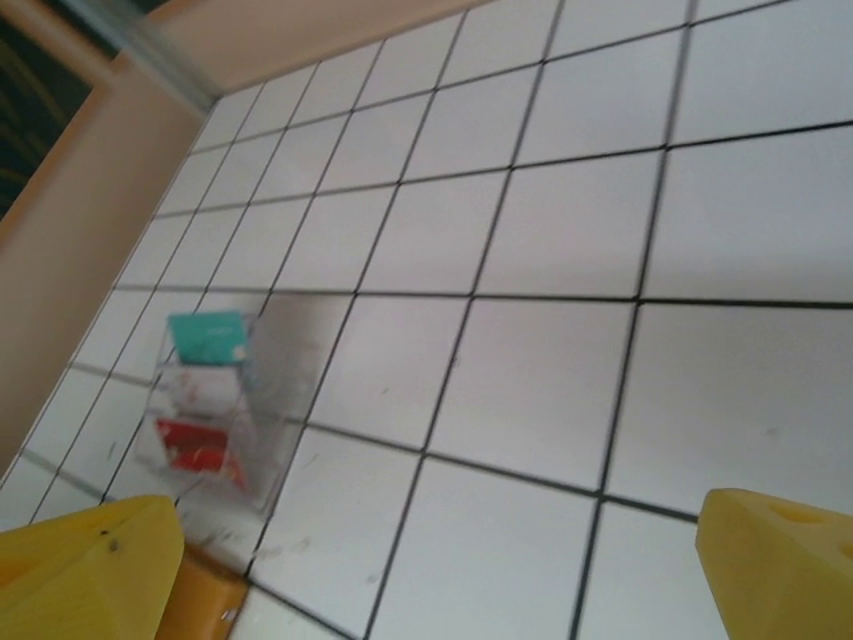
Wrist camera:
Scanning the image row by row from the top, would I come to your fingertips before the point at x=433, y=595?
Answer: yes
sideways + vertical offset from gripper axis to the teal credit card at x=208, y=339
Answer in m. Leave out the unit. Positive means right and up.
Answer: (-0.15, -0.09)
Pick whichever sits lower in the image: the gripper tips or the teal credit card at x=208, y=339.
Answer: the gripper tips
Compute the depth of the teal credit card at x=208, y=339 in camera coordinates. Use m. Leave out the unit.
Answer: 0.35
